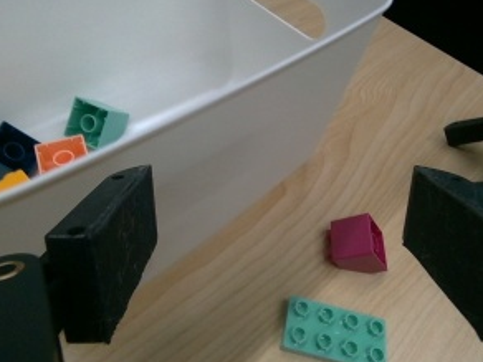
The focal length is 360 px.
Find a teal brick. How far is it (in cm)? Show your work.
Pixel: (333, 334)
Endpoints: (287, 322), (386, 346)
Size in the image = √((386 − 287)² + (346 − 322)²) = 102 px
Physical size ≈ 6.2 cm
Depth = focal length × physical size ÷ size in the image = 360 × 6.2 ÷ 102 = 21.9 cm
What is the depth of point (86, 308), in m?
0.069
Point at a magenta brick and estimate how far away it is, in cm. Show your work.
Pixel: (358, 253)
Endpoints: (358, 215), (358, 270)
Size in the image = 270 − 215 = 55 px
Physical size ≈ 3.8 cm
Depth = focal length × physical size ÷ size in the image = 360 × 3.8 ÷ 55 = 24.9 cm
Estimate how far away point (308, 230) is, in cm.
27.2
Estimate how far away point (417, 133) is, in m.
0.361
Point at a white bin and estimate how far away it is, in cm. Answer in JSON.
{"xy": [156, 42], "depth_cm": 31.8}
